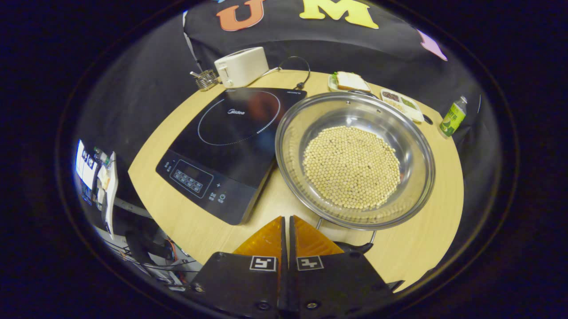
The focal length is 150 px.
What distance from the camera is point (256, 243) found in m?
0.09

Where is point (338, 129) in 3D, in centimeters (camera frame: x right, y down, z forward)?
(11.3, -8.1, 28.3)

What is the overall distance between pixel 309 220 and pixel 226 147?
196 mm

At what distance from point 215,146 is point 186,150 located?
0.07 meters

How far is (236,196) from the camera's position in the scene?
185 mm

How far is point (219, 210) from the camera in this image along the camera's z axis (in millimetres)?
174

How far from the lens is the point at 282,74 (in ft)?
1.71

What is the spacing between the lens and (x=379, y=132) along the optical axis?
10.51 inches

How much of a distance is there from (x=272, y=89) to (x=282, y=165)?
27.9 cm

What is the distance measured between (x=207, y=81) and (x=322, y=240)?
2.394 feet

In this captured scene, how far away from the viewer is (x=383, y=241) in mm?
161

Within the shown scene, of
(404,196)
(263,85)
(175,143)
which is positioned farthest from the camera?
(263,85)

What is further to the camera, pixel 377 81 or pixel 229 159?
pixel 377 81

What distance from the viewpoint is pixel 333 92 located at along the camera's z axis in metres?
0.26

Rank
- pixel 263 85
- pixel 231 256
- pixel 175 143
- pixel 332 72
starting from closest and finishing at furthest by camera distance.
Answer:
pixel 231 256, pixel 175 143, pixel 263 85, pixel 332 72

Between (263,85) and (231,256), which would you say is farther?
(263,85)

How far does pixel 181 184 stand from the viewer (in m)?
0.20

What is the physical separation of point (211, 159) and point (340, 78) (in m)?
0.49

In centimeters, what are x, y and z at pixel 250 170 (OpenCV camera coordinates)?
(-5.1, 1.3, 20.7)

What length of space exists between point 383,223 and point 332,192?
0.10 m

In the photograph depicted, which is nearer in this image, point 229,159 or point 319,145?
point 229,159

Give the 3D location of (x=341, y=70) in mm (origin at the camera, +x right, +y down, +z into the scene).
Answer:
(279, -516, 521)

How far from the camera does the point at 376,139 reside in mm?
264
